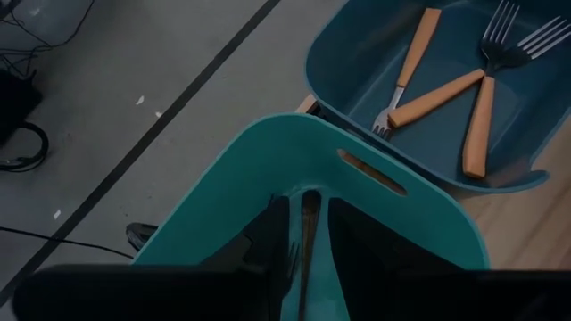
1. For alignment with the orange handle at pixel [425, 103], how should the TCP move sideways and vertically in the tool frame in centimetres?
13.5 cm to the right, 1.1 cm up.
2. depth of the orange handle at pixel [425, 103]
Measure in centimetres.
About 30.4 cm.
